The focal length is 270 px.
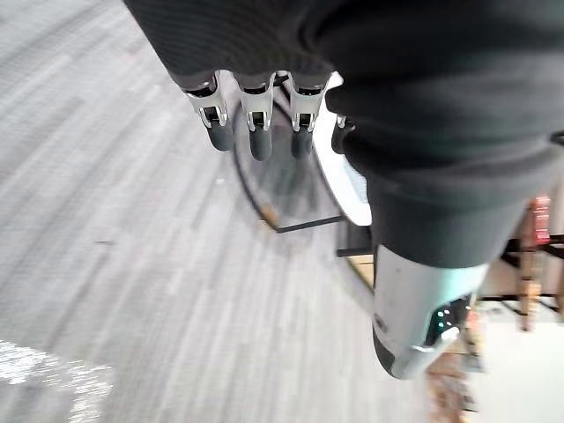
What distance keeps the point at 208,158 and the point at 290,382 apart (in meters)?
0.941

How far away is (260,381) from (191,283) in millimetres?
465

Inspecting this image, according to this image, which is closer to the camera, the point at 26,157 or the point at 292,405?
the point at 26,157

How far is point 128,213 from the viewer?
0.649 meters

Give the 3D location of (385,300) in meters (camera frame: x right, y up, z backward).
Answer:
(0.033, -0.027, -0.089)

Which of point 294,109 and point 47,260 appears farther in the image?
point 47,260

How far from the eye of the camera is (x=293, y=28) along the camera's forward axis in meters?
0.063

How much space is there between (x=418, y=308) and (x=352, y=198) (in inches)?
38.15

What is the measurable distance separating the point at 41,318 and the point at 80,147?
1.169 feet

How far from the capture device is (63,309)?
1.695 feet

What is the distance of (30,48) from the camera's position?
529 millimetres

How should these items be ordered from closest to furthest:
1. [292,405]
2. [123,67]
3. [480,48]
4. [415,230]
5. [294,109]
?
[480,48] → [415,230] → [294,109] → [123,67] → [292,405]

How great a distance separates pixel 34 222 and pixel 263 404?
34.46 inches

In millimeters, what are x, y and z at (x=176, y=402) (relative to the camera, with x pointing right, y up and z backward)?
(-285, -464, -673)

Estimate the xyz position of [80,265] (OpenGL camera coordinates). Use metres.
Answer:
(-0.434, -0.096, -0.552)

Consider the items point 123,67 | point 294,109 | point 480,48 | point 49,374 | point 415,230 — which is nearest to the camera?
point 480,48

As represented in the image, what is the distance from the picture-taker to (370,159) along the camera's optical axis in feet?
0.217

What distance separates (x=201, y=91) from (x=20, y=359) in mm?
615

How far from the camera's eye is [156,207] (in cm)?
71.3

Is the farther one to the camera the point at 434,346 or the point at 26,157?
the point at 26,157

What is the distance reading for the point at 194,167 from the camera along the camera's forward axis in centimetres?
84.4

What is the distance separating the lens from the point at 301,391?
3.771 ft

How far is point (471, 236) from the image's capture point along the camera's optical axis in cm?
6.4
